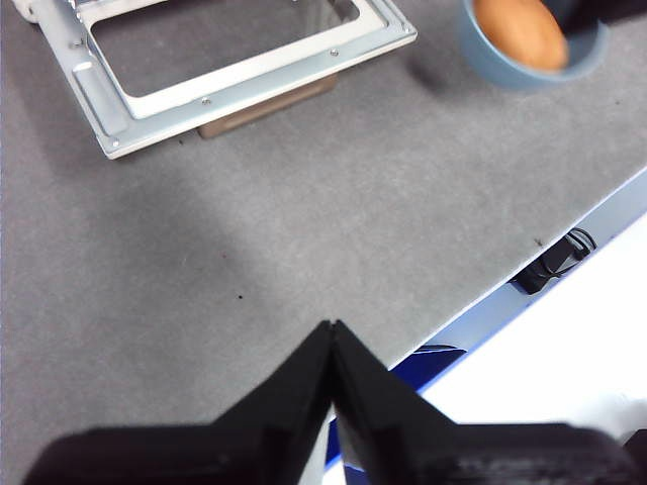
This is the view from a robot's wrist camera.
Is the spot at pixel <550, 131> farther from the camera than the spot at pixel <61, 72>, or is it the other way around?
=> the spot at pixel <550, 131>
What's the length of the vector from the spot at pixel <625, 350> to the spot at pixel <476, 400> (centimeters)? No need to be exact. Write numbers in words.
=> fifteen centimetres
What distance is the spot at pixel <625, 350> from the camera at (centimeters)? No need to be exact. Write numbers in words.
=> forty centimetres
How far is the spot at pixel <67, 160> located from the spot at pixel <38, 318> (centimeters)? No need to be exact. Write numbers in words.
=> thirteen centimetres
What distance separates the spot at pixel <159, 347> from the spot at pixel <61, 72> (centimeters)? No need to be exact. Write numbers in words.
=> twenty-six centimetres
